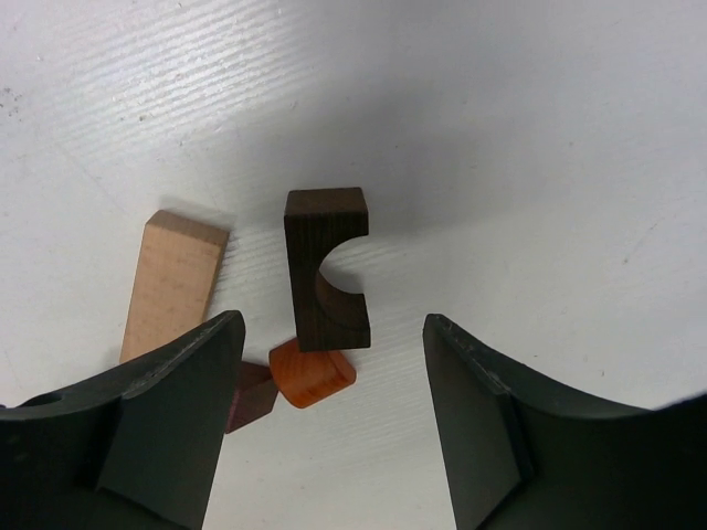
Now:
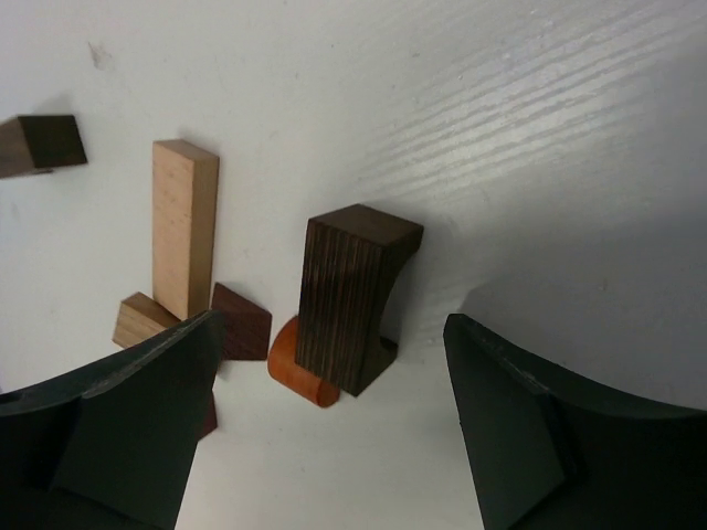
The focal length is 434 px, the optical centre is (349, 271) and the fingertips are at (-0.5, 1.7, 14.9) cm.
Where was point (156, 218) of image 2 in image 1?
[140, 307]
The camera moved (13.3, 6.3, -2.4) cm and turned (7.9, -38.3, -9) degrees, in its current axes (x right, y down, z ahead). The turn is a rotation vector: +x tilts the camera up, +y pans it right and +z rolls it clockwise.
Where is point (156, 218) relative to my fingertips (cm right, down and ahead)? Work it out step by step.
Same point in image 1: (140, 307)
Lens distortion: small
With the camera's turn undone = (140, 307) rotated by (-7.9, 38.3, 9) degrees = (437, 356)
Disparity in x = 437 - 156 = 281 px
Pixels from centre = 437 - 349 = 88 px
Depth = (focal length * move right - pixels from centre * move ahead) / disparity = (434 * 13.3 - 88 * (-2.4)) / 281 = (5772.2 - (-211.2)) / 281 = 5983.4 / 281 = 21.3 cm
Right of the camera ~ -9.6 cm
Down from the camera ~ -2.7 cm
Offset = (right, down, depth) - fingertips = (-9.6, -2.7, 21.3) - (-0.5, 1.7, 14.9) = (-9.1, -4.4, 6.4) cm
Between the fingers? no
